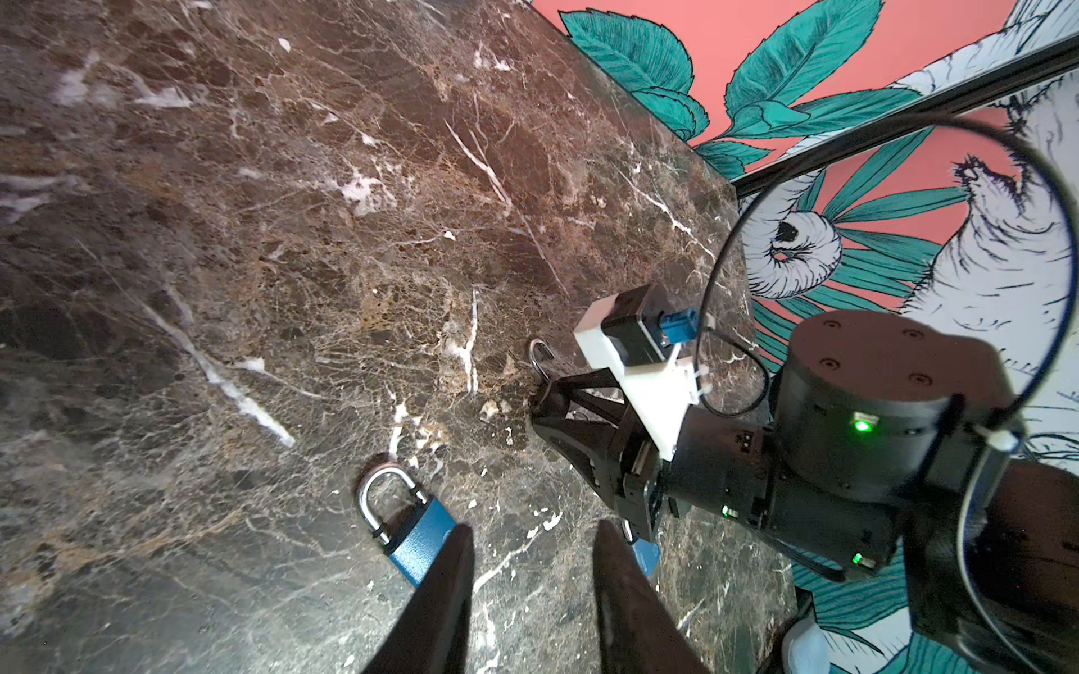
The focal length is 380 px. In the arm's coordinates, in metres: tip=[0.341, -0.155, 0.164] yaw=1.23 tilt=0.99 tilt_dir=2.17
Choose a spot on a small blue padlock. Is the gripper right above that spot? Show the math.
Small blue padlock: pixel (413, 546)
Going straight down, the gripper lands at: (334, 489)
Error right in the picture ~ 0.041 m
Error up in the picture ~ -0.029 m
Picture right, in the arm's axes = (cos(yaw), sin(yaw)) = (cos(1.23), sin(1.23)) = (0.334, 0.942)
Picture up, in the arm's axes = (-sin(yaw), cos(yaw)) = (-0.942, 0.334)
Move = error right * picture right + error up * picture up = 0.041 * (0.334, 0.942) + (-0.029) * (-0.942, 0.334) = (0.041, 0.029) m
Target = tip + move = (0.341, -0.155) + (0.041, 0.029) = (0.382, -0.126) m
Distance to move = sqrt(0.041**2 + 0.029**2) = 0.050 m
Lined up (within 0.02 m)? 0.050 >= 0.02, so no
